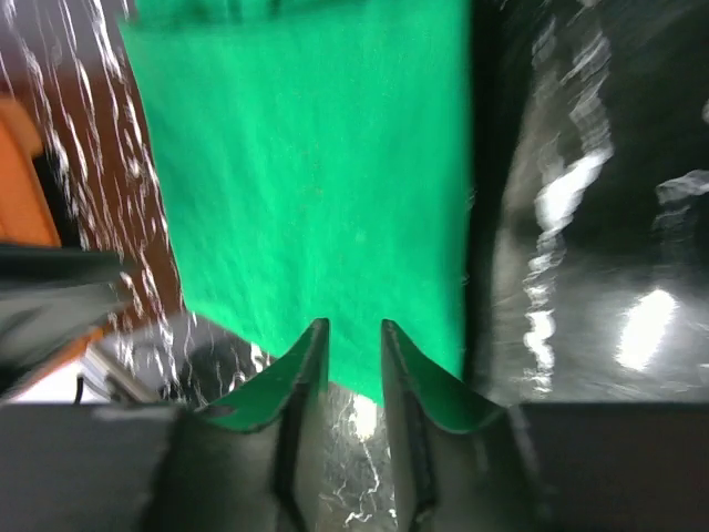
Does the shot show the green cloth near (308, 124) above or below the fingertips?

The green cloth near (308, 124) appears above the fingertips in the shot.

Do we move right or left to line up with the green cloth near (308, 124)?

Left!

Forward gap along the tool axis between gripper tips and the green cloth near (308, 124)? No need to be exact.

The green cloth near (308, 124) is 0.08 meters ahead.

